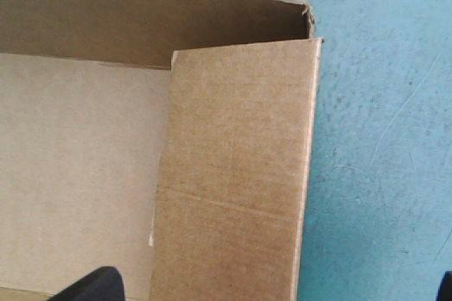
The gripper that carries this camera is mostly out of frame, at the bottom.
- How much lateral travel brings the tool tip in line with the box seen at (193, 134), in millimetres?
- Left: 43 millimetres
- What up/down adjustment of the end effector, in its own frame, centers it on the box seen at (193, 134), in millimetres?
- Up: 22 millimetres
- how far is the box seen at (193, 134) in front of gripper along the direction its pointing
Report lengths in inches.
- 4.2 inches
